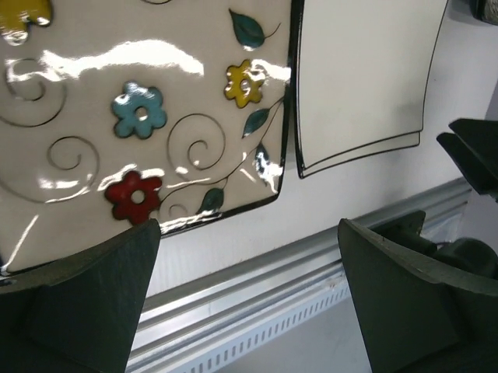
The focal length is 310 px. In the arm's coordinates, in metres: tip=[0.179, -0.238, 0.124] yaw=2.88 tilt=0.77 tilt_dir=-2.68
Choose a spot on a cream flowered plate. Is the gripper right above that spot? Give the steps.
Cream flowered plate: at (117, 100)
Going straight down, the gripper lands at: (172, 174)
Offset right in the picture ~ -0.029 m
Offset up in the picture ~ 0.052 m
Picture right, in the arm's axes = (cos(yaw), sin(yaw)) = (cos(2.88), sin(2.88)) = (-0.966, 0.259)
Picture up, in the arm's axes = (-sin(yaw), cos(yaw)) = (-0.259, -0.966)
Move = offset right * picture right + offset up * picture up = -0.029 * (-0.966, 0.259) + 0.052 * (-0.259, -0.966) = (0.015, -0.058) m
Goal = tip + move = (0.179, -0.238) + (0.015, -0.058) = (0.194, -0.296) m
Distance to move = sqrt(0.015**2 + (-0.058)**2) = 0.060 m
Lined up (within 0.02 m)? 0.060 >= 0.02, so no
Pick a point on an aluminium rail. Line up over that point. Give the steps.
Aluminium rail: at (257, 272)
Going straight down, the gripper lands at: (172, 174)
Offset right in the picture ~ 0.095 m
Offset up in the picture ~ -0.145 m
Picture right, in the arm's axes = (cos(yaw), sin(yaw)) = (cos(2.88), sin(2.88)) = (-0.966, 0.259)
Picture up, in the arm's axes = (-sin(yaw), cos(yaw)) = (-0.259, -0.966)
Move = offset right * picture right + offset up * picture up = 0.095 * (-0.966, 0.259) + (-0.145) * (-0.259, -0.966) = (-0.054, 0.165) m
Goal = tip + move = (0.179, -0.238) + (-0.054, 0.165) = (0.125, -0.073) m
Distance to move = sqrt((-0.054)**2 + 0.165**2) = 0.174 m
Lined up to begin with (within 0.02 m)? 0.174 >= 0.02, so no
